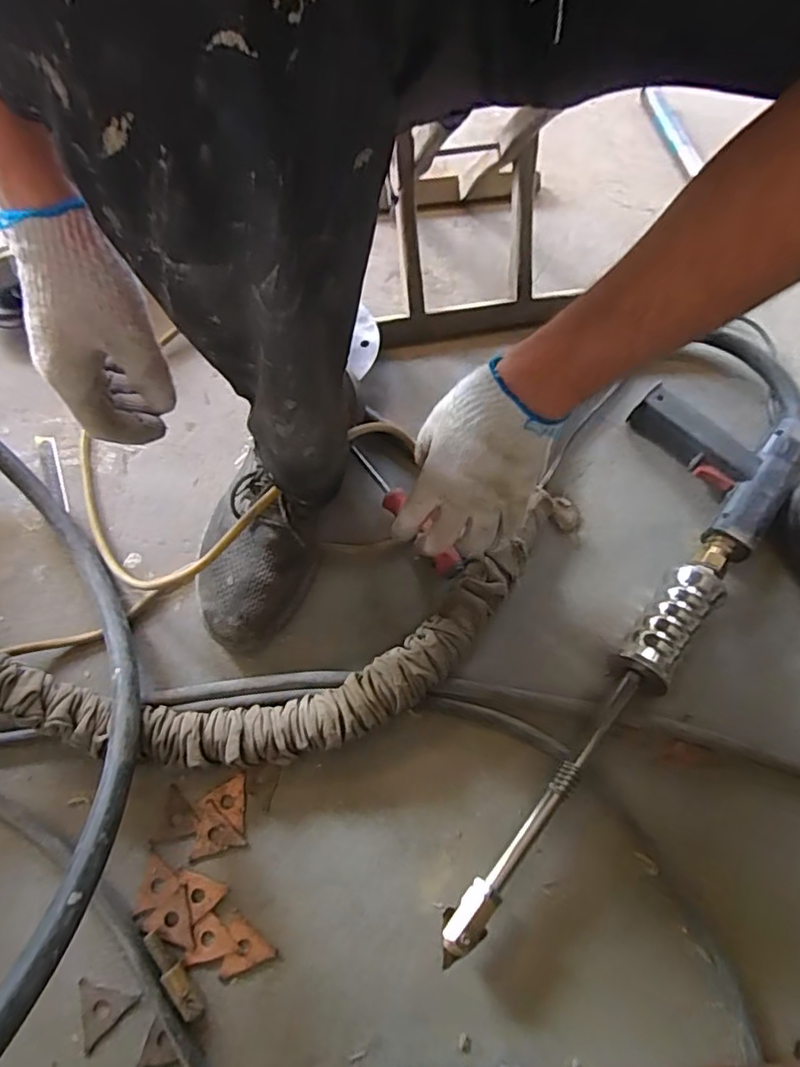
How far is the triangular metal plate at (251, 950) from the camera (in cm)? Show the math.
Edge pixels: (231, 911), (231, 980)
True size ≈ 4.8 cm
Size in pixels = 980 - 911 = 69 px
Focal length ≈ 580 px
Distance from the camera = focal length × true size / size in pixels = 580 × 4.8 / 69 = 40.3 cm
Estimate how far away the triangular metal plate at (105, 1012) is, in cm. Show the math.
Edge pixels: (87, 977), (87, 1056)
True size ≈ 5.2 cm
Size in pixels = 1056 - 977 = 79 px
Distance from the camera = focal length × true size / size in pixels = 580 × 5.2 / 79 = 38.2 cm
